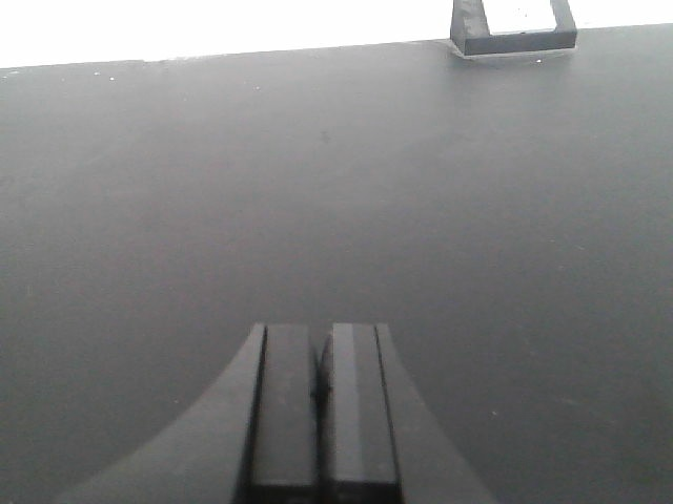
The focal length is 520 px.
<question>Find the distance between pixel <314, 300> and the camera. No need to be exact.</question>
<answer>approximately 33 cm</answer>
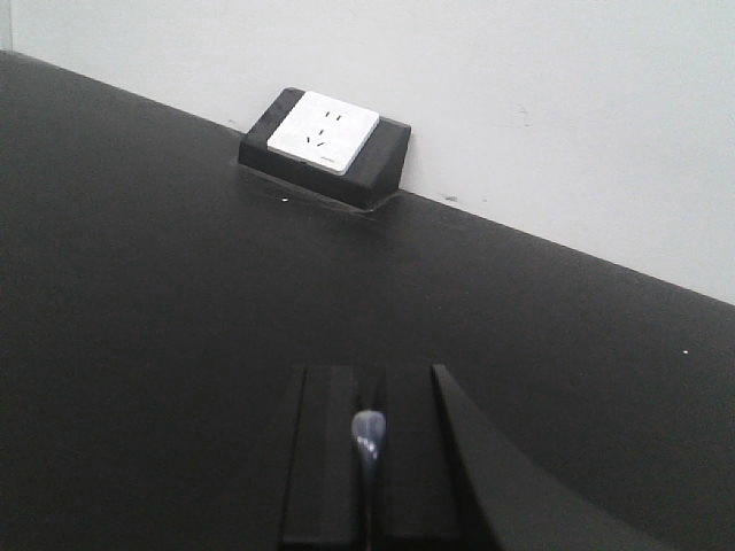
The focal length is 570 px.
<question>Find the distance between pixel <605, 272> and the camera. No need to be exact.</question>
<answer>approximately 53 cm</answer>
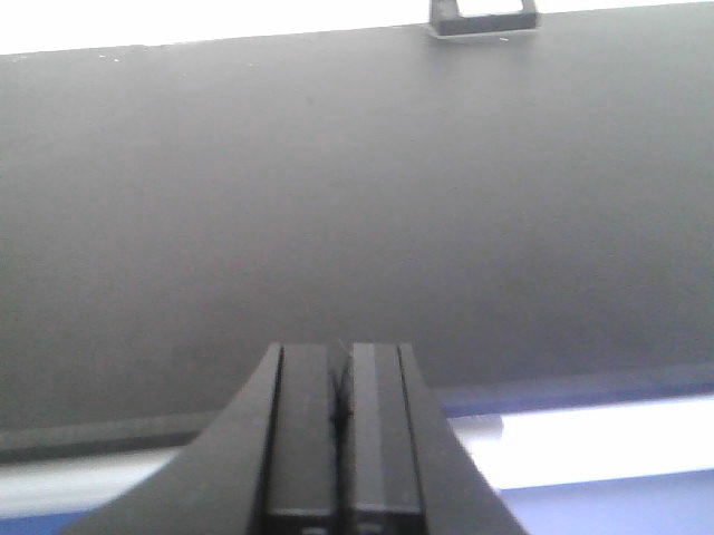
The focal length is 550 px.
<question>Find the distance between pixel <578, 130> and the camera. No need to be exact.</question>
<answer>approximately 52 cm</answer>
